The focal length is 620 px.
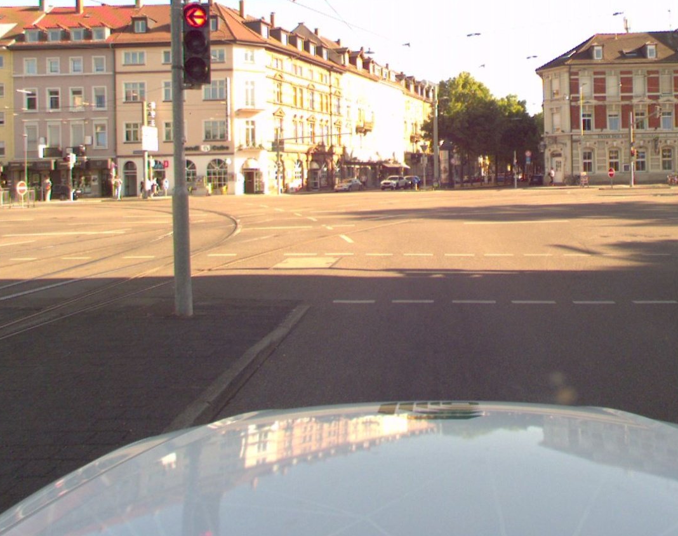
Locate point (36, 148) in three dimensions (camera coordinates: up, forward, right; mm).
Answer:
(11545, 61711, -28184)

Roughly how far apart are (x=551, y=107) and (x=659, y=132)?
33.3 feet

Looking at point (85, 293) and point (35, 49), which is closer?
point (85, 293)

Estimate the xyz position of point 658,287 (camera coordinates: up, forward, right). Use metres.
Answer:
(-0.26, 7.44, 4.05)

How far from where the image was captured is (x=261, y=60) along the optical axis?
58505mm

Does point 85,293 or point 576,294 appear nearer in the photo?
point 576,294

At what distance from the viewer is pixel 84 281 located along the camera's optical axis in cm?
917

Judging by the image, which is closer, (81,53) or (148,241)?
(148,241)

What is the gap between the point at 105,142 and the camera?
6069 cm

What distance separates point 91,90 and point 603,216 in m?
54.9

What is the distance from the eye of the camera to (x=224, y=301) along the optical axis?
7314 mm

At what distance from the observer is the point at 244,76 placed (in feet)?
190

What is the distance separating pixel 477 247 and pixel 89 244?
834 centimetres

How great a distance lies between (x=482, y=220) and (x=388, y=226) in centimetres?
305

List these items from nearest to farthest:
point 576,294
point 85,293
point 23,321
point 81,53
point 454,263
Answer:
point 23,321
point 576,294
point 85,293
point 454,263
point 81,53

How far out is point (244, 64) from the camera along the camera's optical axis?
5792cm

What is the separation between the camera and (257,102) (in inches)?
2322

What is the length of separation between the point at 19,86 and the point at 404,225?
5735cm

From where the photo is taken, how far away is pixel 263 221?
19.1 meters

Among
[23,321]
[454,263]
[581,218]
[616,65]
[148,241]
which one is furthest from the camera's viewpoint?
[616,65]

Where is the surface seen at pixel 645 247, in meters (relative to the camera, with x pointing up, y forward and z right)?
(0.34, 10.89, 5.72)

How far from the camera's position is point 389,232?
571 inches

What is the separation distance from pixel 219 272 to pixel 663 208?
16452mm
